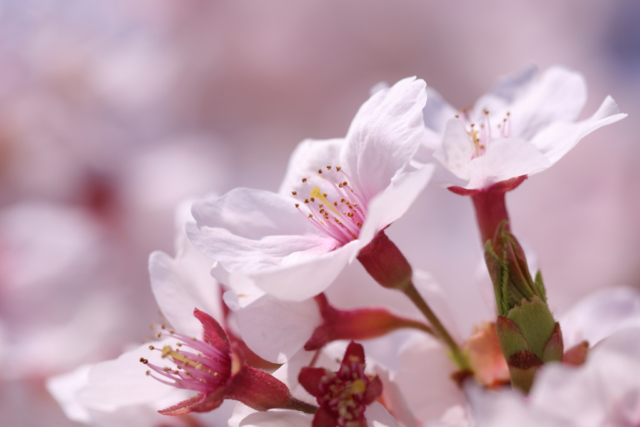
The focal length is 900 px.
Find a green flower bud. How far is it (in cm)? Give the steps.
Pixel: (522, 311)
Endpoints: (501, 224), (530, 387)
Span in the image = sqrt((530 - 501)^2 + (387 - 224)^2) = 166 px
Physical span ≈ 1.8 cm
Depth = focal length * physical span / span in the image = 900 * 1.8 / 166 = 9.8 cm
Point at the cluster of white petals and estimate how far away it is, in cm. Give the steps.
Pixel: (512, 127)
Endpoints: (433, 154), (610, 97)
Span in the image = sqrt((610 - 433)^2 + (154 - 97)^2) = 186 px
Physical span ≈ 2.4 cm
Depth = focal length * physical span / span in the image = 900 * 2.4 / 186 = 11.6 cm
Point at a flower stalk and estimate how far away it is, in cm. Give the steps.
Pixel: (401, 281)
Endpoints: (370, 242), (470, 369)
Span in the image = sqrt((470 - 370)^2 + (369 - 242)^2) = 162 px
Physical span ≈ 1.9 cm
Depth = focal length * physical span / span in the image = 900 * 1.9 / 162 = 10.6 cm
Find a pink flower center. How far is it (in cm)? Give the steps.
Pixel: (192, 365)
Endpoints: (140, 357), (230, 372)
Span in the image = sqrt((230 - 140)^2 + (372 - 357)^2) = 91 px
Physical span ≈ 1.1 cm
Depth = focal length * physical span / span in the image = 900 * 1.1 / 91 = 10.9 cm
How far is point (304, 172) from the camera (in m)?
0.11
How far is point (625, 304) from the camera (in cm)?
12.4
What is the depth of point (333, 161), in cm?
11.2
